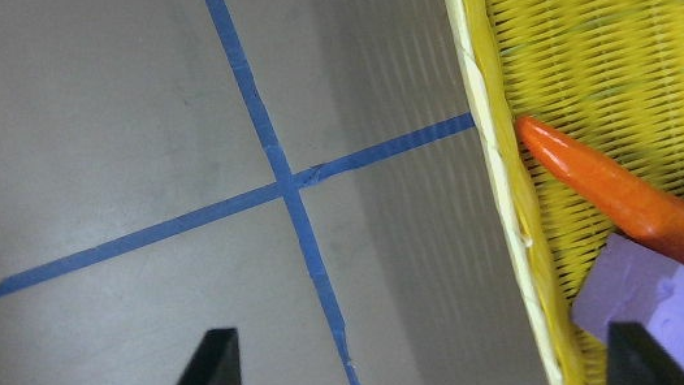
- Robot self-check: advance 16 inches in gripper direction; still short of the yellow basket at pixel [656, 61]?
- No.
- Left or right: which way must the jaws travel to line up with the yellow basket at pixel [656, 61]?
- Right.
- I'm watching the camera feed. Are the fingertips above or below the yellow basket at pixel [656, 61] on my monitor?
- Below.
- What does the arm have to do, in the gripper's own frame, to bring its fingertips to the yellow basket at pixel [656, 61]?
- Right: 6.4 inches, up: 2.8 inches, forward: 8.9 inches.
